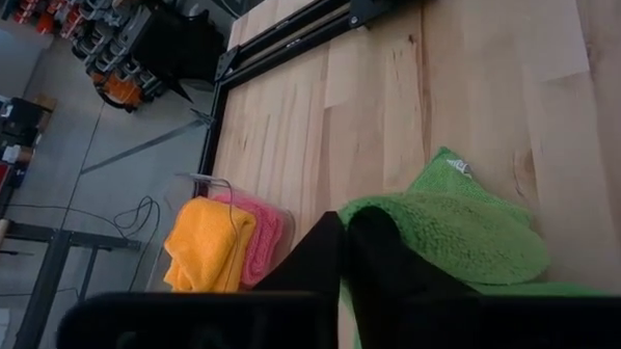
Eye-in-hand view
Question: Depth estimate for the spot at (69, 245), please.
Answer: The depth is 199.1 cm.

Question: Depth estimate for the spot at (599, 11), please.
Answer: The depth is 27.1 cm.

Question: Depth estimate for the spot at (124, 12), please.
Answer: The depth is 226.2 cm.

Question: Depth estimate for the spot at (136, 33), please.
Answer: The depth is 198.4 cm.

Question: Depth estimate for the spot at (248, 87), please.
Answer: The depth is 60.7 cm.

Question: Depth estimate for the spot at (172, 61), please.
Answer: The depth is 215.2 cm.

